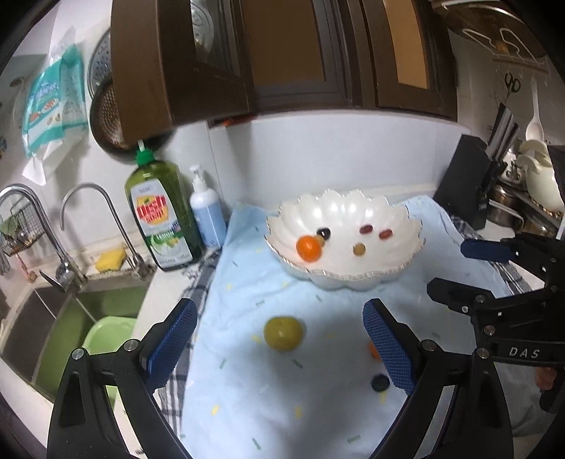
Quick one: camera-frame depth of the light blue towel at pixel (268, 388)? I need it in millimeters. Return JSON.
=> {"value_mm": 208}
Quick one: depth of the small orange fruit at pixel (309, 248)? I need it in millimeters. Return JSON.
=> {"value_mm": 359}
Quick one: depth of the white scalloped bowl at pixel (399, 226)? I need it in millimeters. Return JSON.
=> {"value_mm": 383}
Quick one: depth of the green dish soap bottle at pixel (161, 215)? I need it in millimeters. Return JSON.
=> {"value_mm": 348}
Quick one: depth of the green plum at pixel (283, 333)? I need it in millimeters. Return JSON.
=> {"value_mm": 234}
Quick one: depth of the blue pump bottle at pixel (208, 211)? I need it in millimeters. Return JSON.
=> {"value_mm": 404}
